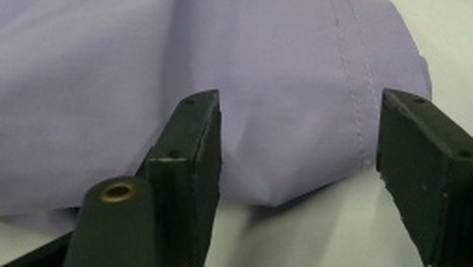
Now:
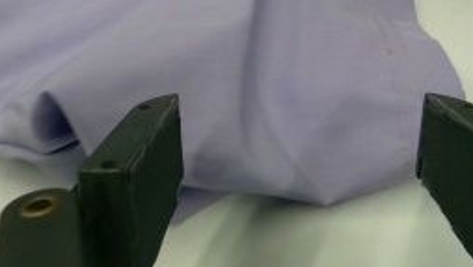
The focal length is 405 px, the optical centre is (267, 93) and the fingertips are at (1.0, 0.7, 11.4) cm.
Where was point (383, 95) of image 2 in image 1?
[331, 73]
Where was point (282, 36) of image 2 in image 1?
[217, 13]
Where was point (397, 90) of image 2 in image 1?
[346, 66]
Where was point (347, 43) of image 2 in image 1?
[291, 15]
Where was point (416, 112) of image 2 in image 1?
[368, 91]
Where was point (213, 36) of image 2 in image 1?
[126, 24]
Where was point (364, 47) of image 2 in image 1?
[309, 18]
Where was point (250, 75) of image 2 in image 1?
[178, 63]
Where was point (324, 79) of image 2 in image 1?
[266, 59]
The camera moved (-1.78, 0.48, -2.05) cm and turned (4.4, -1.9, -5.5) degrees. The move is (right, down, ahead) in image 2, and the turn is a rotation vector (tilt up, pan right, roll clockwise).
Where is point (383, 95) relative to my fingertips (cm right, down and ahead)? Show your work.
Match in image 1: (331, 73)
Lens distortion: small
Corrected for the turn = (331, 73) rotated by (-4.4, 1.9, 5.5) degrees = (345, 111)
Parallax in x = 345 - 383 = -38 px
Pixels from centre = 345 - 267 = 78 px
Depth = (focal length * move right - pixels from centre * move ahead) / parallax = (405 * (-1.78) - 78 * (-2.05)) / (-38) = (-720.9 - (-159.9)) / (-38) = -561 / (-38) = 14.8 cm
Right of the camera = (x - centre x) * depth / focal length = (383 - 267) * 14.8 / 405 = 4.2 cm
Down from the camera = (y - centre y) * depth / focal length = (95 - 93) * 14.8 / 405 = 0.1 cm
From the fingertips = (right, down, depth) - fingertips = (4.2, 0.1, 14.8) - (1.0, 0.7, 11.4) = (3.2, -0.6, 3.4) cm
If I closed now, would that point be between the fingertips? no
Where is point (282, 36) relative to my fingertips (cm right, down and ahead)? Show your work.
Match in image 1: (217, 13)
Lens distortion: small
Corrected for the turn = (217, 13) rotated by (-4.4, 1.9, 5.5) degrees = (237, 41)
Parallax in x = 237 - 282 = -45 px
Pixels from centre = 237 - 267 = -30 px
Depth = (focal length * move right - pixels from centre * move ahead) / parallax = (405 * (-1.78) - (-30) * (-2.05)) / (-45) = (-720.9 - 61.5) / (-45) = -782.4 / (-45) = 17.4 cm
Right of the camera = (x - centre x) * depth / focal length = (282 - 267) * 17.4 / 405 = 0.6 cm
Down from the camera = (y - centre y) * depth / focal length = (36 - 93) * 17.4 / 405 = -2.4 cm
From the fingertips = (right, down, depth) - fingertips = (0.6, -2.4, 17.4) - (1.0, 0.7, 11.4) = (-0.4, -3.1, 6.0) cm
If I closed now, would that point be between the fingertips? no
